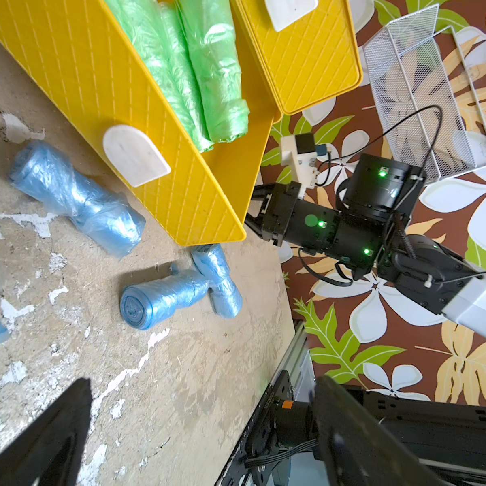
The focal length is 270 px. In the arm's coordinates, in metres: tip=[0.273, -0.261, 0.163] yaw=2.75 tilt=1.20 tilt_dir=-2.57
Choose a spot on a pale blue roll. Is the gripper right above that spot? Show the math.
Pale blue roll: at (210, 262)
Going straight down, the gripper lands at: (9, 379)
Gap right in the image: about 0.188 m
Gap up in the image: about 0.120 m
Image right, in the arm's axes = (cos(yaw), sin(yaw)) = (cos(2.75), sin(2.75)) = (-0.924, 0.382)
Image up, in the arm's axes = (-sin(yaw), cos(yaw)) = (-0.382, -0.924)
Move = gap right * image right + gap up * image up = 0.188 * (-0.924, 0.382) + 0.120 * (-0.382, -0.924) = (-0.220, -0.039) m
Goal = tip + move = (0.273, -0.261) + (-0.220, -0.039) = (0.053, -0.300) m
Distance to move = sqrt((-0.220)^2 + (-0.039)^2) = 0.223 m
Lined up (within 0.02 m)? 0.223 >= 0.02, so no
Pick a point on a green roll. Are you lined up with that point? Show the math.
Green roll: at (207, 22)
Going straight down, the gripper lands at: (9, 379)
Gap right in the image: about 0.015 m
Gap up in the image: about 0.221 m
Image right, in the arm's axes = (cos(yaw), sin(yaw)) = (cos(2.75), sin(2.75)) = (-0.924, 0.382)
Image up, in the arm's axes = (-sin(yaw), cos(yaw)) = (-0.382, -0.924)
Move = gap right * image right + gap up * image up = 0.015 * (-0.924, 0.382) + 0.221 * (-0.382, -0.924) = (-0.098, -0.198) m
Goal = tip + move = (0.273, -0.261) + (-0.098, -0.198) = (0.175, -0.459) m
Distance to move = sqrt((-0.098)^2 + (-0.198)^2) = 0.221 m
Lined up (within 0.02 m)? 0.221 >= 0.02, so no
